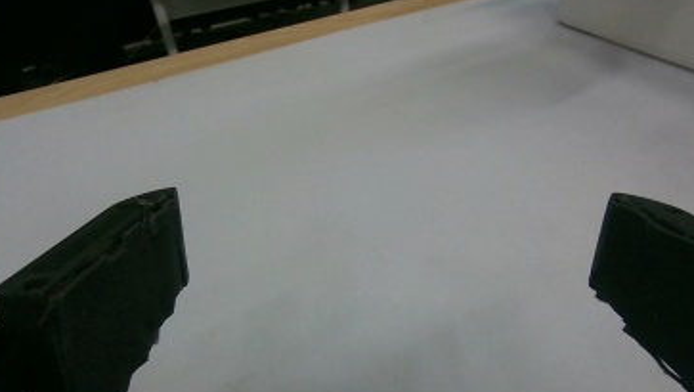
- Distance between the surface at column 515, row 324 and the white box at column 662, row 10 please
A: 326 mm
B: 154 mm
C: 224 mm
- A: 326 mm
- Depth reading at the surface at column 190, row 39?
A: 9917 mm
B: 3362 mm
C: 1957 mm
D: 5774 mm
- C: 1957 mm
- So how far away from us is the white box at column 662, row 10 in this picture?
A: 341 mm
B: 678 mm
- A: 341 mm
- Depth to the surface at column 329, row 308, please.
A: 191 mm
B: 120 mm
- A: 191 mm
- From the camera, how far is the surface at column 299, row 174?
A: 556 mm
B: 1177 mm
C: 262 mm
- C: 262 mm
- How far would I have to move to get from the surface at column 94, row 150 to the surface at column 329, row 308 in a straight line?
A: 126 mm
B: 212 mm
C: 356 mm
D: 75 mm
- B: 212 mm
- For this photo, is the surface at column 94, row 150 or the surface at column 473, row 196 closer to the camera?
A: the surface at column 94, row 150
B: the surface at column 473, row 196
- B: the surface at column 473, row 196
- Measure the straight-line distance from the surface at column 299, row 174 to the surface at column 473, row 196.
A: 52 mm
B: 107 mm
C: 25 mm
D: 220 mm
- B: 107 mm
